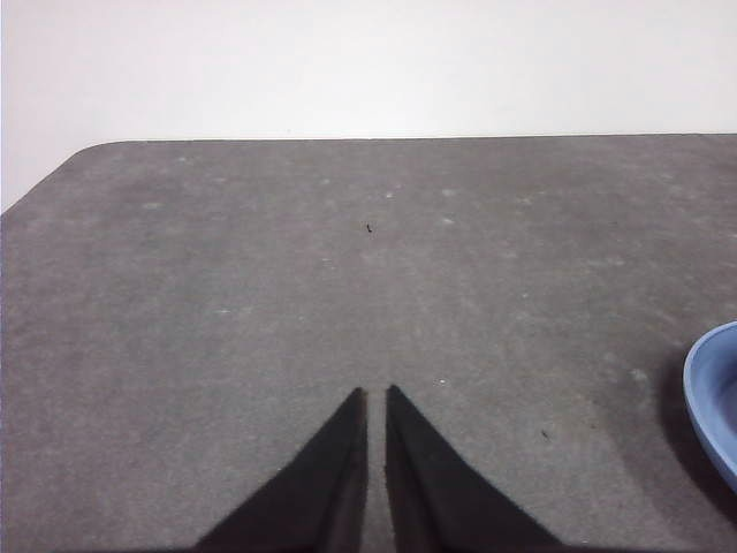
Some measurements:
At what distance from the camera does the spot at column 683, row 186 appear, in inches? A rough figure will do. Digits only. 23
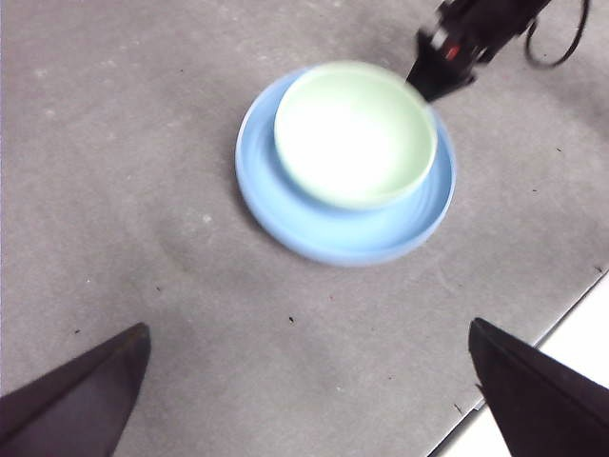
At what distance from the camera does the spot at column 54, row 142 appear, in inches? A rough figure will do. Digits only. 19
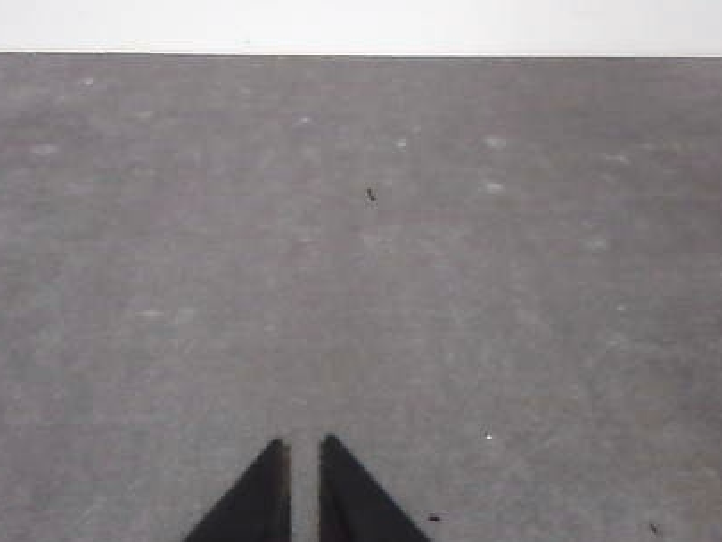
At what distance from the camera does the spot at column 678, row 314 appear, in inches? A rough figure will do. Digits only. 15
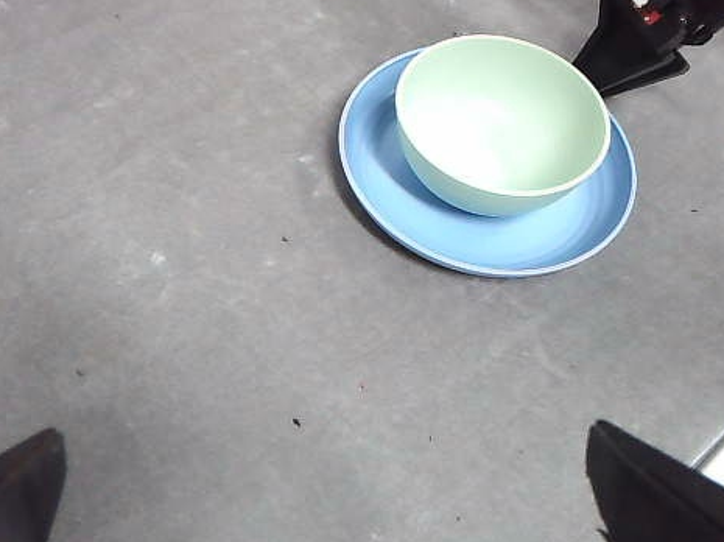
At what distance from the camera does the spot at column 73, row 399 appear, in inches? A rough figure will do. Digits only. 15
